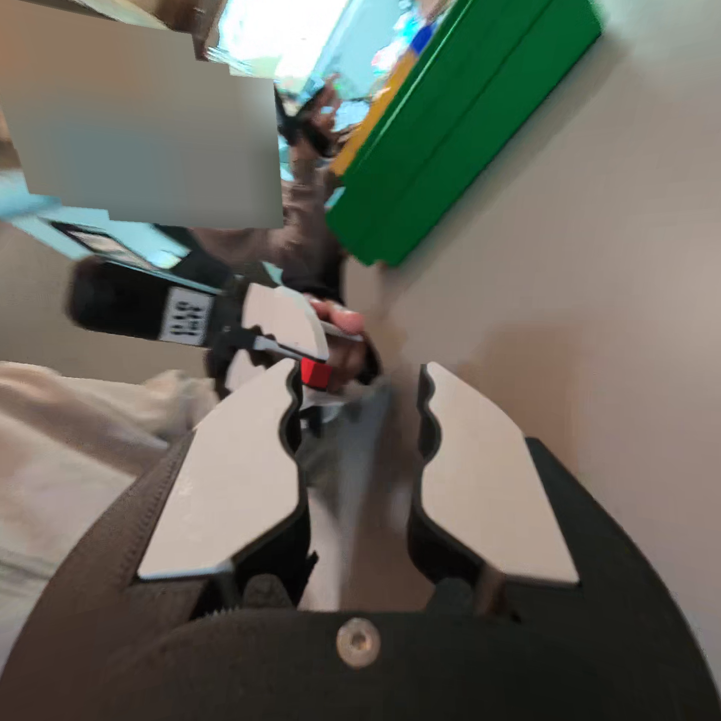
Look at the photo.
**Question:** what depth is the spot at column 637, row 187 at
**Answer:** ~19.6 cm

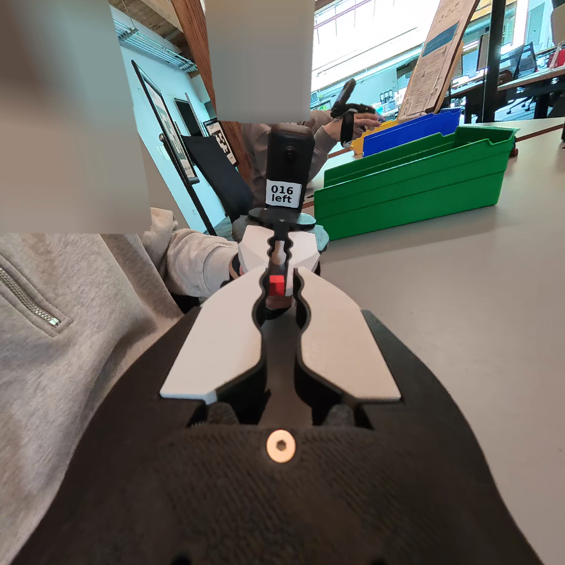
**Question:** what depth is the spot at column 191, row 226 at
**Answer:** ~422.7 cm

